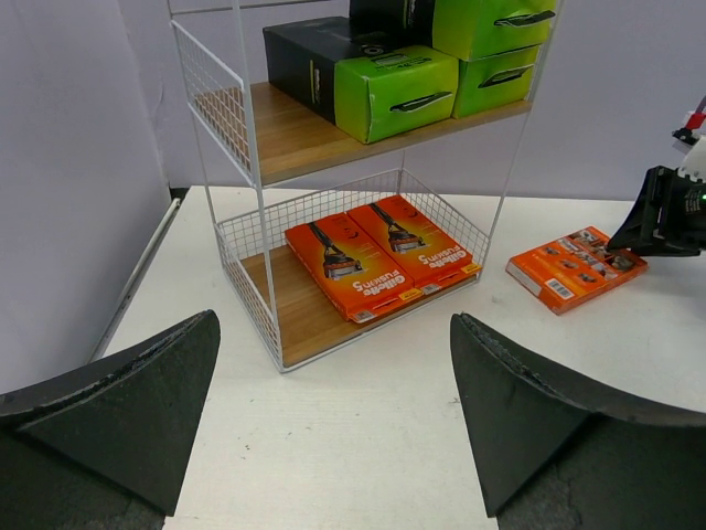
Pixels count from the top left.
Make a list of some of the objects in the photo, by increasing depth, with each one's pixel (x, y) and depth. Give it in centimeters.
green and black box: [373, 85], 33.0 cm
green and black box: [505, 78], 39.6 cm
white wire shelf rack: [302, 326], 51.8 cm
orange razor box: [359, 278], 54.7 cm
orange razor box: [435, 262], 57.3 cm
orange razor box: [571, 271], 58.7 cm

